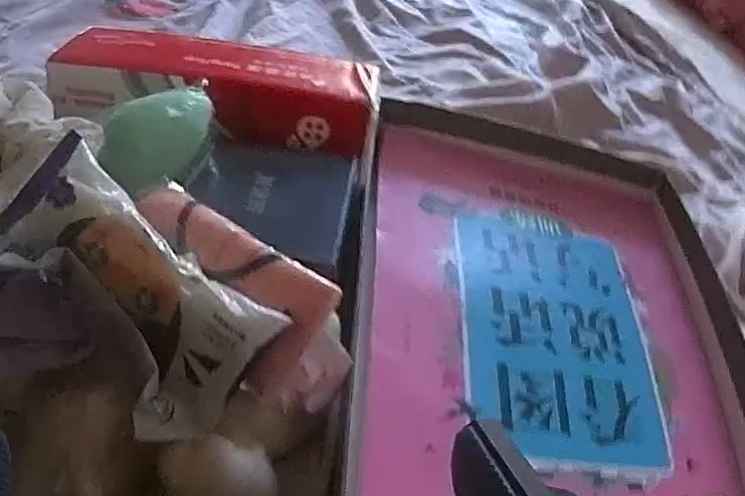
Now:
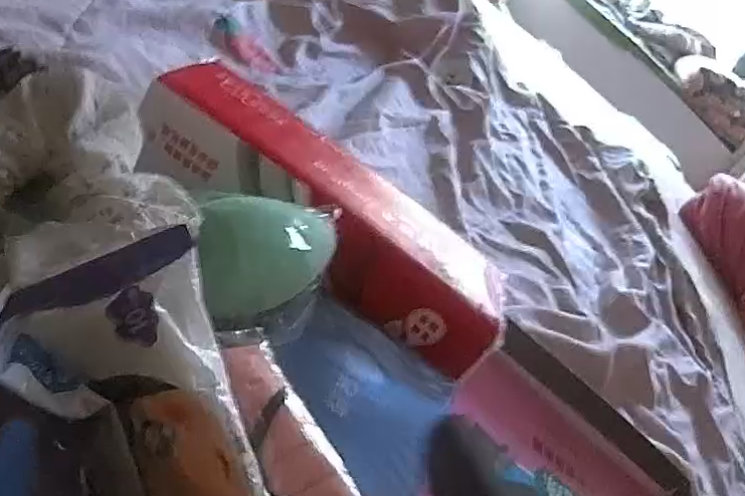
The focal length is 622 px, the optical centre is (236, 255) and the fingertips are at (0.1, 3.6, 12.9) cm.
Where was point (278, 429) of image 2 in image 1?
[191, 225]
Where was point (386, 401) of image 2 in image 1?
[295, 190]
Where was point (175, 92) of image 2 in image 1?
[65, 63]
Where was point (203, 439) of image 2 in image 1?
[123, 239]
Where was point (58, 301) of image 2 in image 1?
[21, 214]
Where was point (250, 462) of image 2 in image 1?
[160, 241]
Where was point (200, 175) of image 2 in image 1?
[106, 107]
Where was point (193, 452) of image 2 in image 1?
[120, 250]
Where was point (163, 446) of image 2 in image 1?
[102, 255]
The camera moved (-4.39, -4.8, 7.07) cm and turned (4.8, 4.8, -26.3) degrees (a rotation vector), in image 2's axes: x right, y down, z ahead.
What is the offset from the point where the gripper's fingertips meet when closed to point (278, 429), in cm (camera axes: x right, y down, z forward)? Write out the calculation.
In image 1: (191, 225)
Lens distortion: small
Corrected for the turn = (191, 225) rotated by (-4.8, -4.8, 26.3) degrees = (146, 247)
Disparity in y = 247 − 429 = -182 px
Pixels from centre = 247 − 255 = -8 px
Depth = (focal length × move down − pixels from centre × move ahead) ÷ disparity = (622 × (-4.8) − (-8) × 7.07) ÷ (-182) = (-2985.6 − (-56.56)) ÷ (-182) = -2929.04 ÷ (-182) = 16.1 cm
Right of the camera = (x − centre x) × depth ÷ focal length = (278 − 236) × 16.1 ÷ 622 = 1.1 cm
Down from the camera = (y − centre y) × depth ÷ focal length = (429 − 255) × 16.1 ÷ 622 = 4.5 cm
From the fingertips = (right, down, depth) − fingertips = (1.1, 4.5, 16.1) − (0.1, 3.6, 12.9) = (1.0, 0.9, 3.2) cm
Between the fingers? no
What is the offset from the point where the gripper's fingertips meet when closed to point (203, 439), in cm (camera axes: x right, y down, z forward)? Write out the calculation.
In image 1: (123, 239)
Lens distortion: small
Corrected for the turn = (123, 239) rotated by (-4.8, -4.8, 26.3) degrees = (78, 228)
Disparity in y = 228 − 439 = -211 px
Pixels from centre = 228 − 255 = -27 px
Depth = (focal length × move down − pixels from centre × move ahead) ÷ disparity = (622 × (-4.8) − (-27) × 7.07) ÷ (-211) = (-2985.6 − (-190.89)) ÷ (-211) = -2794.71 ÷ (-211) = 13.2 cm
Right of the camera ≈ -0.7 cm
Down from the camera ≈ 4.1 cm
From the fingertips = (right, down, depth) − fingertips = (-0.7, 4.1, 13.2) − (0.1, 3.6, 12.9) = (-0.8, 0.5, 0.3) cm
Between the fingers? yes
